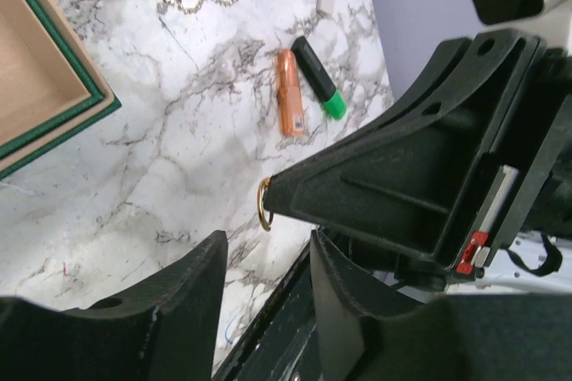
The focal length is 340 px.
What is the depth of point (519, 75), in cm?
13.3
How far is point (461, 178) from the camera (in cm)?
14.2
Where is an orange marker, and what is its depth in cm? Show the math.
Location: (289, 95)
Edges: (283, 49), (294, 136)
Size in pixels = √((294 - 283)² + (136 - 49)²) = 88 px
Physical size ≈ 8.6 cm
Distance from the camera = focal length · physical size / size in pixels = 340 · 8.6 / 88 = 33.2 cm
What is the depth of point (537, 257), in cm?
34.9
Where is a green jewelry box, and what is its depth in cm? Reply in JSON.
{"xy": [34, 69], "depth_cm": 14.4}
